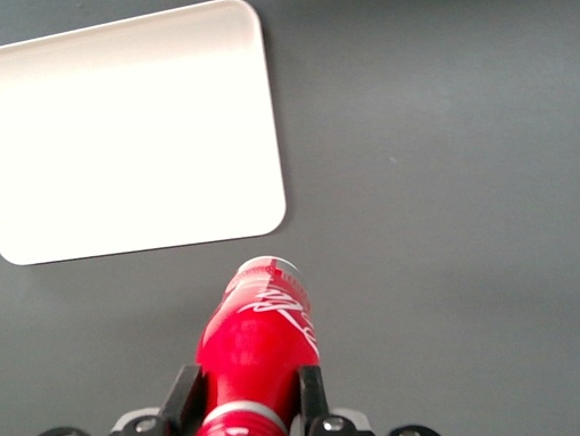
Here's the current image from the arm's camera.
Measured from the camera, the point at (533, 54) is 0.485 meters away.
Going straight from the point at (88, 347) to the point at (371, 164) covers 0.426 meters.
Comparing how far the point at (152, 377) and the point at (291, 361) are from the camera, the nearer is the point at (291, 361).
